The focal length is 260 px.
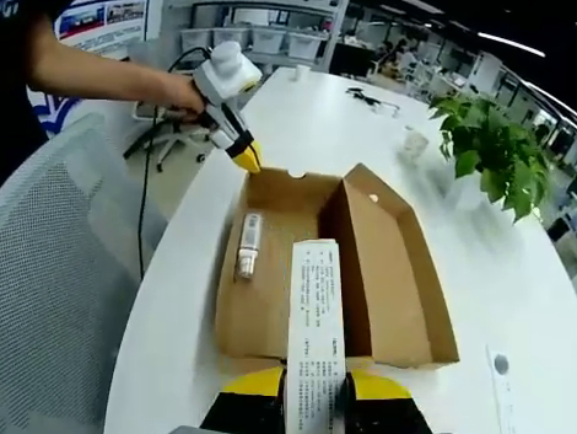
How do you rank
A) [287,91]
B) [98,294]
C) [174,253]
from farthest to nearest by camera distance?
[287,91]
[174,253]
[98,294]

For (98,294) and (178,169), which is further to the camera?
(178,169)

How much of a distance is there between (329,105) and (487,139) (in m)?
0.653

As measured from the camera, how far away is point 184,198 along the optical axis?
46.3 cm

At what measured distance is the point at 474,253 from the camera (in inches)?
18.53

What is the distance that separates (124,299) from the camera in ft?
1.074

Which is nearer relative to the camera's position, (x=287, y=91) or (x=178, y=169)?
(x=287, y=91)

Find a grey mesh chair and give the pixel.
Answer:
(41, 278)

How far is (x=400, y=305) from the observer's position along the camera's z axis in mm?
304

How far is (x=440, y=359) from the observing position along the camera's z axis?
0.882 feet

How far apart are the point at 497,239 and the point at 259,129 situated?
2.374 ft

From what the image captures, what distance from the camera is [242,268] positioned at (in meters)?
0.341

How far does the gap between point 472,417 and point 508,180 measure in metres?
0.492

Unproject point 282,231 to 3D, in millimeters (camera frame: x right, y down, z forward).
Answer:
(-9, 24, 427)

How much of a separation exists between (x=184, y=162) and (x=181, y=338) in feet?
5.895

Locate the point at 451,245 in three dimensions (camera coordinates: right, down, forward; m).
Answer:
(0.347, 0.053, 0.477)

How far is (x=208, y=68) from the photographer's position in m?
0.285

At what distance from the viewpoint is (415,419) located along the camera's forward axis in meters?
0.052
